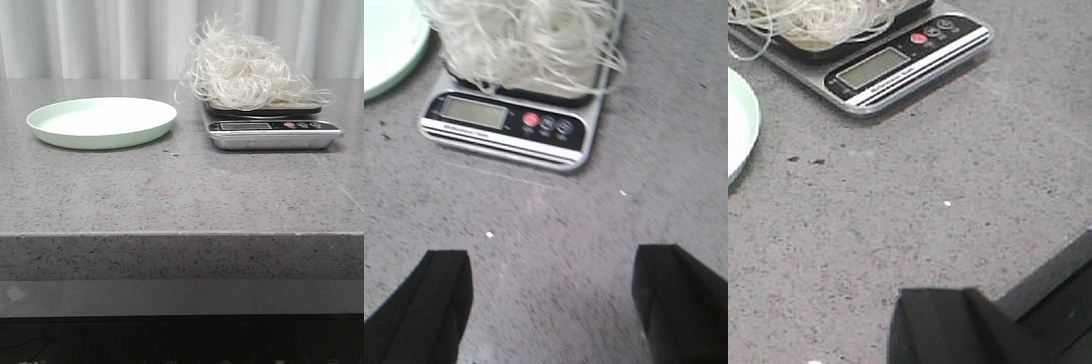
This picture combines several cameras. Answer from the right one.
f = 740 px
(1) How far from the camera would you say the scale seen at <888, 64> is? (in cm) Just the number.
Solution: 53.1
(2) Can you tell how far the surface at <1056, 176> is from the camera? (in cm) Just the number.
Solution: 48.7
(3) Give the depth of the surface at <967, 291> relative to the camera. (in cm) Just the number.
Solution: 11.4
